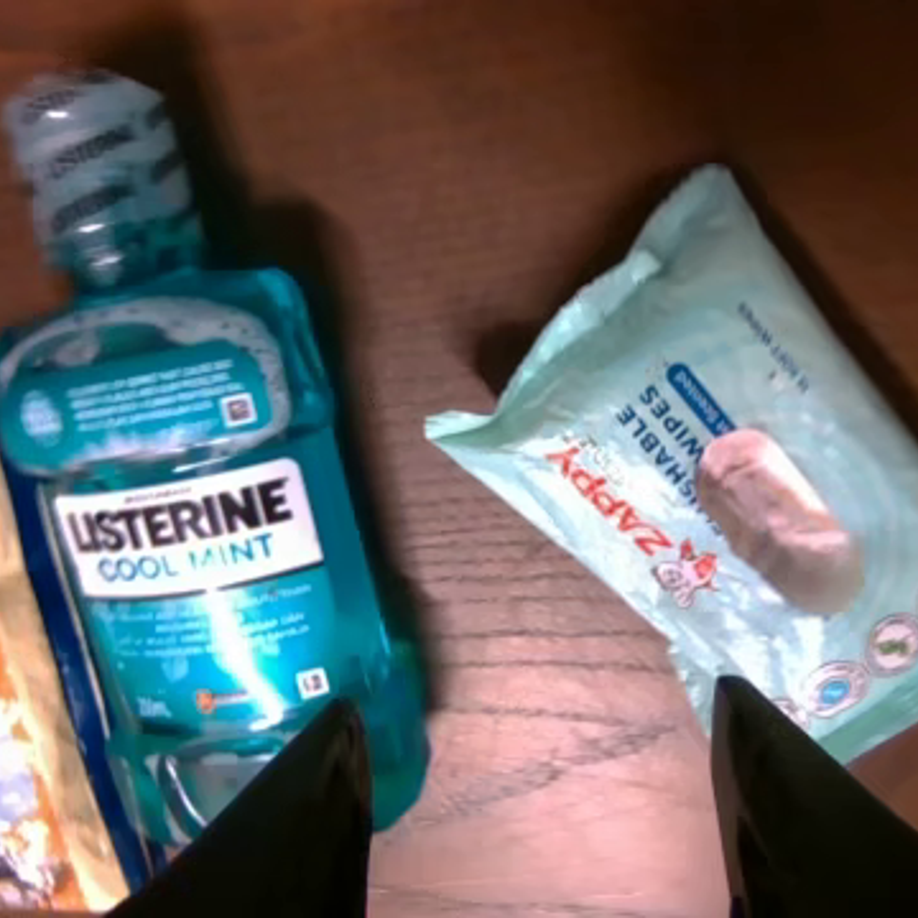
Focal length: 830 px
what move, relative to the hand itself, reaches the packet at pixel (694, 442)
Measure in cm.
Answer:
Approximately 3.6 centimetres right, 0.5 centimetres up and 8.0 centimetres forward.
Is the blue bottle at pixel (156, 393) left or right of the robot hand?
Answer:
The blue bottle? left.
What's the forward offset of the blue bottle from the fingertips along the tool axis? Measure in cm.
Answer:
8.1 centimetres.
Tell me whether the hand should shift up or down, as the wrist camera sees it, to point at the blue bottle.
Answer:
Up, in the camera frame.
